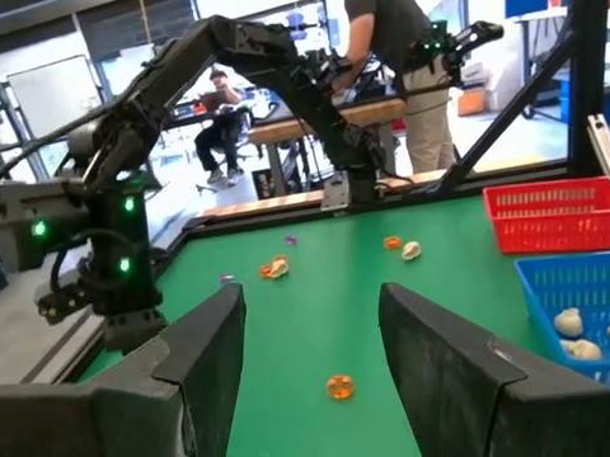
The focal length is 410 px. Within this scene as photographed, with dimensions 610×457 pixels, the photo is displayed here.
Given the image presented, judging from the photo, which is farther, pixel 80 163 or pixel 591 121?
pixel 591 121

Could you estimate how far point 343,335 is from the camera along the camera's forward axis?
1.508 ft

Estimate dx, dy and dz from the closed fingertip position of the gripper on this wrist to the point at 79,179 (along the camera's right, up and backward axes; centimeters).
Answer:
(-20.7, 6.5, -25.0)

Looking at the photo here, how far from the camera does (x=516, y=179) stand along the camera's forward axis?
29.12 inches

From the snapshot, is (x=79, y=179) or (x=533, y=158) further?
(x=533, y=158)

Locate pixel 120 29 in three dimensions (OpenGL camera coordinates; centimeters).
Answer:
(-184.3, 198.2, -395.9)

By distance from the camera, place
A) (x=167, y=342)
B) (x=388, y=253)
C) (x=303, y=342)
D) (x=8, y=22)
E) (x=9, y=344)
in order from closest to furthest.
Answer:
(x=167, y=342) < (x=303, y=342) < (x=388, y=253) < (x=9, y=344) < (x=8, y=22)

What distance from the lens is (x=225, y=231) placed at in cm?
81.9

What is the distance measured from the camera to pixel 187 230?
0.835m

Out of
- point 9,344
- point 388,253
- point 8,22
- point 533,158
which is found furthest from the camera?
point 8,22

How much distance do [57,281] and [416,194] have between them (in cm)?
59.2

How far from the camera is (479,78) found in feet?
12.159

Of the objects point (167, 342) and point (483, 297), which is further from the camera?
point (483, 297)

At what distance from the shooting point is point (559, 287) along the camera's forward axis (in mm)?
421

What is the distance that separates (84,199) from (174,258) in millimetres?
403

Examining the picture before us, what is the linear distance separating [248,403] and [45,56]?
4.876 meters

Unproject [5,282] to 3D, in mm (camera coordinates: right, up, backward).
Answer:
(-2222, -401, -2869)

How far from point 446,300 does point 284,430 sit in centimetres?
24.2

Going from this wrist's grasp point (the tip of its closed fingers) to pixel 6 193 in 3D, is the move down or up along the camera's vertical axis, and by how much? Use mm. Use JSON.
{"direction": "up", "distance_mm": 49}

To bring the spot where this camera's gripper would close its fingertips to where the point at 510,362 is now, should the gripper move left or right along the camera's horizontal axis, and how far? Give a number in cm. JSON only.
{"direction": "right", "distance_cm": 3.0}

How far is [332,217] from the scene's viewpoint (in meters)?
0.788

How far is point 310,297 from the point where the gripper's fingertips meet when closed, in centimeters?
44.2

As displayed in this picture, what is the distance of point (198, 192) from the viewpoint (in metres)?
3.855

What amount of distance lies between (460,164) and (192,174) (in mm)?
3590

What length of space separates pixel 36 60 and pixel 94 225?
4.784m

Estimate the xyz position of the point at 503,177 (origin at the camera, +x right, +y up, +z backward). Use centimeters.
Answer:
(35.0, 9.1, -75.5)

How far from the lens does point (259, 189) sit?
9.088ft
